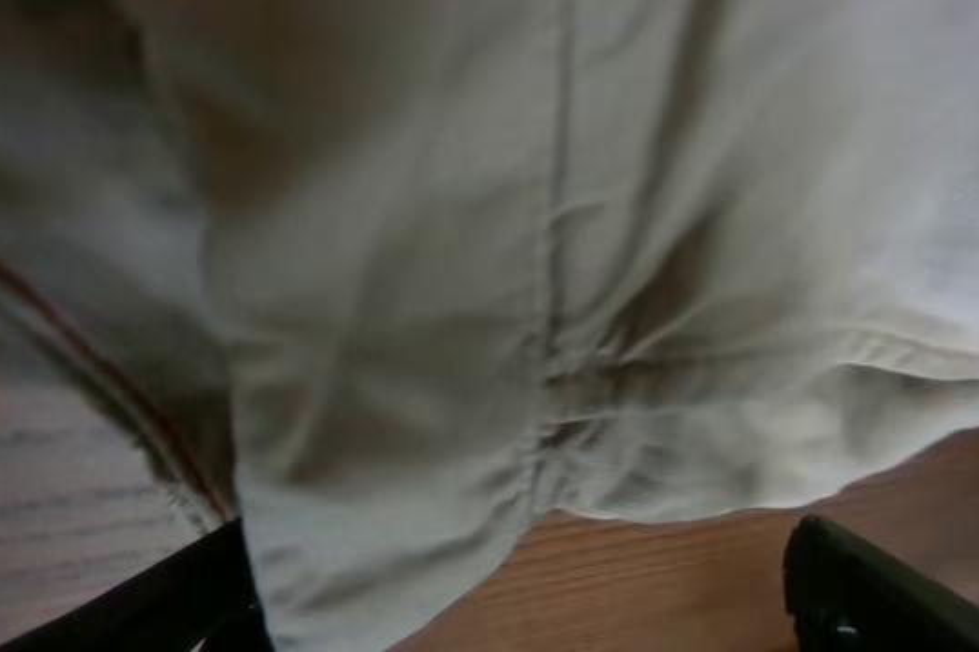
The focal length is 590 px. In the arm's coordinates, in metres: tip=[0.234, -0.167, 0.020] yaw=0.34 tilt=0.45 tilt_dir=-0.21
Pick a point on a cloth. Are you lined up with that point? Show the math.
Cloth: at (652, 250)
Spot straight below the gripper: (480, 395)
Gap right in the picture ~ 0.035 m
Gap up in the picture ~ 0.027 m
Picture right, in the arm's axes = (cos(yaw), sin(yaw)) = (cos(0.34), sin(0.34)) = (0.943, 0.333)
Picture up, in the arm's axes = (-sin(yaw), cos(yaw)) = (-0.333, 0.943)
Move = gap right * picture right + gap up * picture up = 0.035 * (0.943, 0.333) + 0.027 * (-0.333, 0.943) = (0.024, 0.037) m
New position = tip + move = (0.234, -0.167) + (0.024, 0.037) = (0.258, -0.130) m
Distance to move = sqrt(0.024**2 + 0.037**2) = 0.044 m
Lined up (within 0.02 m)? 0.044 >= 0.02, so no
